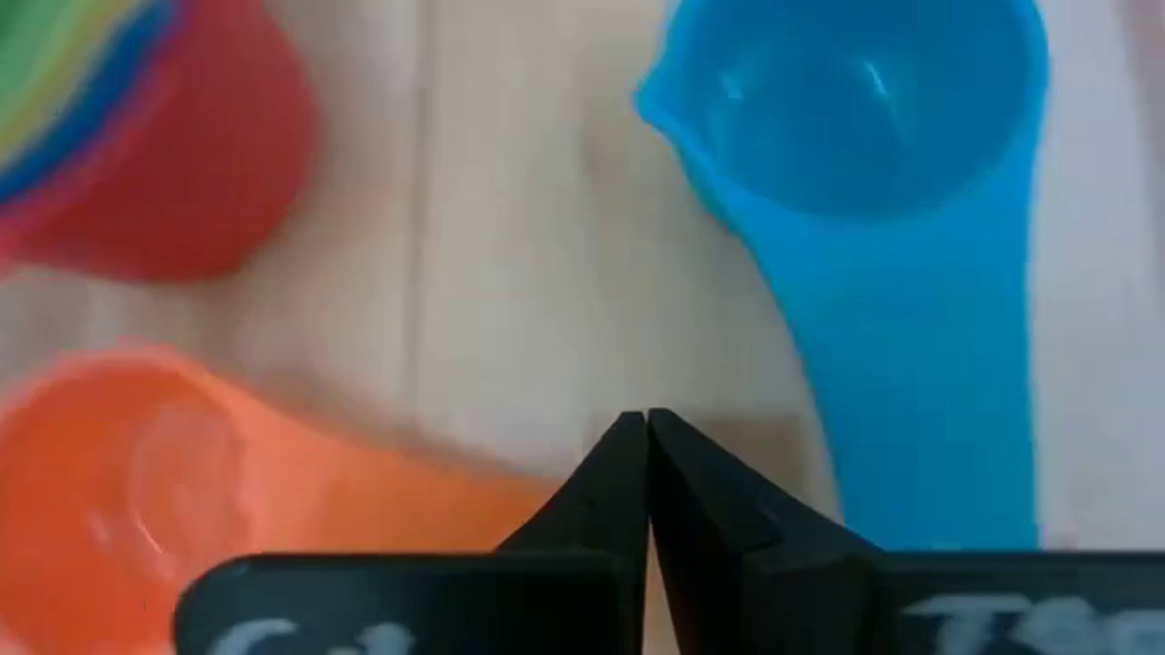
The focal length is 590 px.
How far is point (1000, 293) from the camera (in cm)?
9.3
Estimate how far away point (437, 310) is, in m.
0.14
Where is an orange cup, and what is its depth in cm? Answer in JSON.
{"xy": [168, 479], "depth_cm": 13.4}
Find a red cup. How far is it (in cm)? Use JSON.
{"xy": [164, 202], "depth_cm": 11.2}
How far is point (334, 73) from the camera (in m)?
0.15
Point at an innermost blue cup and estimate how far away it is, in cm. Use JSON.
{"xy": [847, 99], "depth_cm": 12.7}
